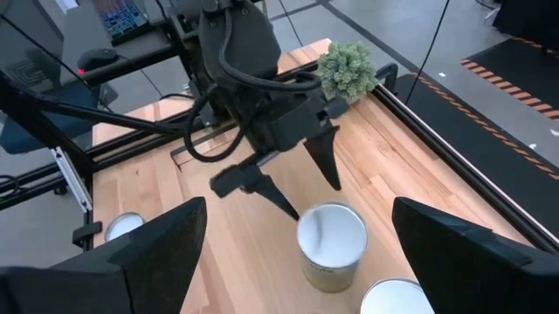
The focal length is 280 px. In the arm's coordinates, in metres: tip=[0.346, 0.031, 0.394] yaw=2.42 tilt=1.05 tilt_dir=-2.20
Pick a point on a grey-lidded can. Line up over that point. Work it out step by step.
Grey-lidded can: at (330, 227)
Where the gripper would land: below the image
Offset right in the image ≈ 0.015 m
Offset up in the image ≈ 0.066 m
Image right, in the arm's axes = (cos(yaw), sin(yaw)) = (cos(2.42), sin(2.42)) = (-0.751, 0.661)
Image up, in the arm's axes = (-sin(yaw), cos(yaw)) = (-0.661, -0.751)
Move = offset right * image right + offset up * image up = 0.015 * (-0.751, 0.661) + 0.066 * (-0.661, -0.751) = (-0.055, -0.040) m
New position = tip + move = (0.346, 0.031) + (-0.055, -0.040) = (0.291, -0.009) m
Length of the move = sqrt((-0.055)^2 + (-0.040)^2) = 0.068 m
Lined up already (within 0.02 m)? 0.068 >= 0.02, so no
